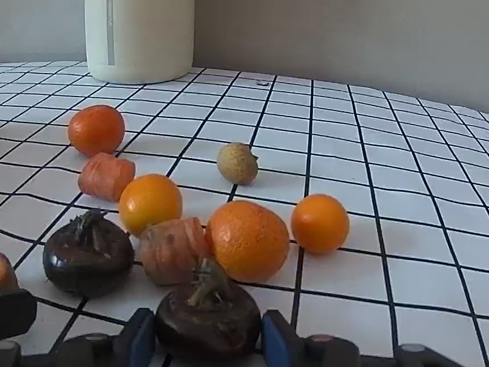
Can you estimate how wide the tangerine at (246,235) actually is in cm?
3.7

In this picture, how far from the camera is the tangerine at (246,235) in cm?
18.6

